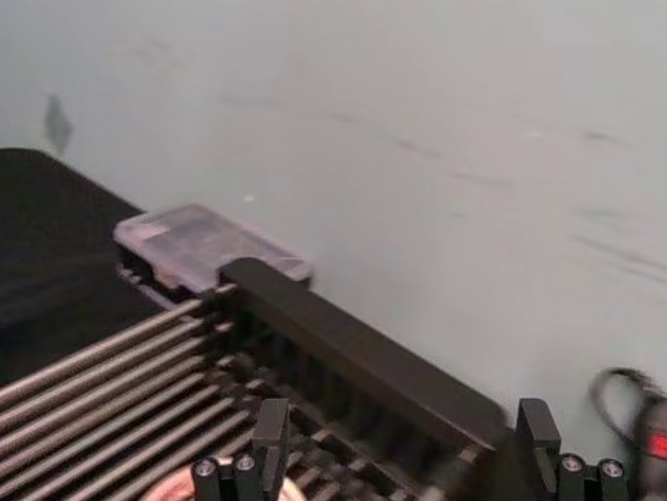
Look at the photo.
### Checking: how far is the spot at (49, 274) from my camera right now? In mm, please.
528

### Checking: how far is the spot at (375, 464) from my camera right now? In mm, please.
342

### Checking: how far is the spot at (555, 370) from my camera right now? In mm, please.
358

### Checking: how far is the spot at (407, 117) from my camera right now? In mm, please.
375

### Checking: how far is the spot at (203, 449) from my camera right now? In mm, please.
356

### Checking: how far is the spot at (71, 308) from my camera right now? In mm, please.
487

